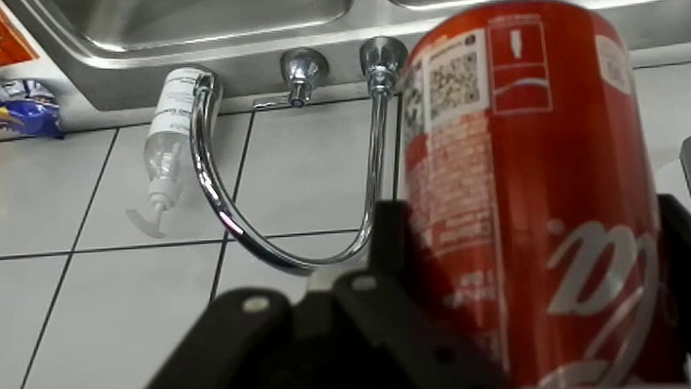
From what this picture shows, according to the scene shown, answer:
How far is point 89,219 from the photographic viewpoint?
864 mm

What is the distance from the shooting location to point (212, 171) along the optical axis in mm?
620

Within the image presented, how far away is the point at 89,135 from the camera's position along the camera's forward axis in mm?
957

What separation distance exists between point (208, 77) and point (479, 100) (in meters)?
0.731

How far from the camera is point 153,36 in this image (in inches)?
33.84

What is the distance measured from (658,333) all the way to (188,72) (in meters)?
0.770

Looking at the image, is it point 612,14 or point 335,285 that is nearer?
point 335,285

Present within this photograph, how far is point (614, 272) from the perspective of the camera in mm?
123

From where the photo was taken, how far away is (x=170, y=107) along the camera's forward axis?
80.5 centimetres

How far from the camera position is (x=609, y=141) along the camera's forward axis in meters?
0.136

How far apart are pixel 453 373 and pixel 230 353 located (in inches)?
1.35

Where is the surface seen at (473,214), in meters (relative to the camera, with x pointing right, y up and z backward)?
(0.025, -0.004, -0.132)

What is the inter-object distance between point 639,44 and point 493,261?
69.8cm

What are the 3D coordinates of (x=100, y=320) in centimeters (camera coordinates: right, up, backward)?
(-26.3, -13.5, -77.2)

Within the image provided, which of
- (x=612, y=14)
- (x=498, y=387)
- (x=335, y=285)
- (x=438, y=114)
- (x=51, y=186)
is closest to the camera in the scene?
(x=498, y=387)

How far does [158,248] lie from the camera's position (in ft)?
2.654

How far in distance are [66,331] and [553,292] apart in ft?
2.448

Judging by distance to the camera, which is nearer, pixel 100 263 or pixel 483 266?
pixel 483 266

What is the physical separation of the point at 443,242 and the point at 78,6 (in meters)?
0.816

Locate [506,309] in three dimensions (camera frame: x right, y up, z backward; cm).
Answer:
(2.9, -2.1, -12.3)

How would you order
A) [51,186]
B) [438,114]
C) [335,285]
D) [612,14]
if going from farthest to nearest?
1. [51,186]
2. [612,14]
3. [438,114]
4. [335,285]

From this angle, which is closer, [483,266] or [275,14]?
[483,266]

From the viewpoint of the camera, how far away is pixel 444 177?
0.140 metres
